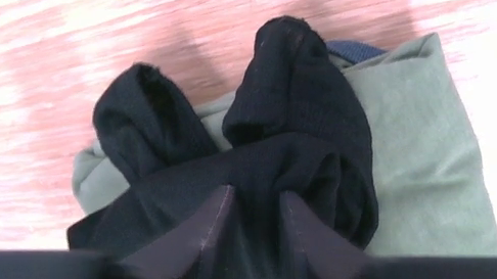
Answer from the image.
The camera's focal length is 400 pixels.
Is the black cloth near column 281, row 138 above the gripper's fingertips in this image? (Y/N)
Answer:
Y
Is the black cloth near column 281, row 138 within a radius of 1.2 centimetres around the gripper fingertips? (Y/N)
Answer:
N
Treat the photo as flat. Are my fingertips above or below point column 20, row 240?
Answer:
above
